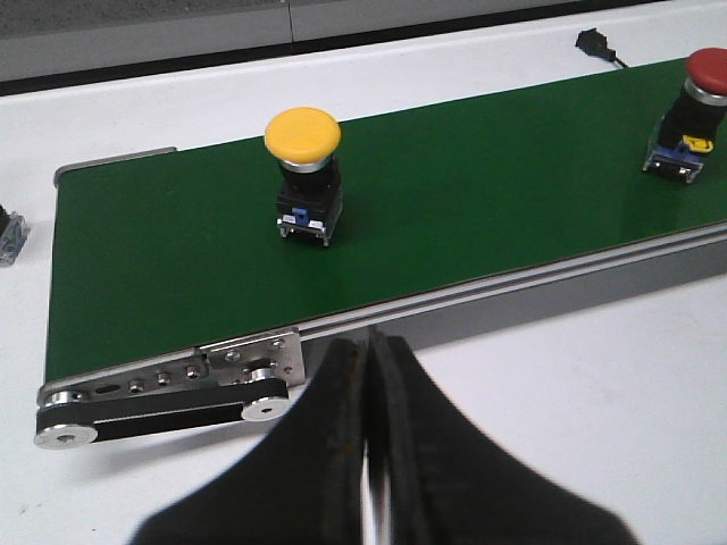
**Question:** For the spot at column 77, row 73 and the spot at column 89, row 291, whose distance to the camera is larger? Answer in a sentence.
**Answer:** That would be the spot at column 77, row 73.

**Question:** For the spot at column 696, row 234 and the spot at column 74, row 114, whose distance to the camera is larger? Answer in a sentence.
**Answer:** That would be the spot at column 74, row 114.

**Question:** For the spot at column 292, row 430 and the spot at column 509, row 78, whose distance to the camera is larger? Answer in a sentence.
**Answer:** That would be the spot at column 509, row 78.

**Question:** the depth at the spot at column 240, row 68? Roughly is fine. Tell me briefly.
**Answer:** 544 millimeters.

**Question:** I need the actual distance from the spot at column 74, row 114 to the spot at column 240, row 68, not the on-screen one. Roughly is fine. Answer in a sentence.
**Answer:** They're about 155 millimeters apart.

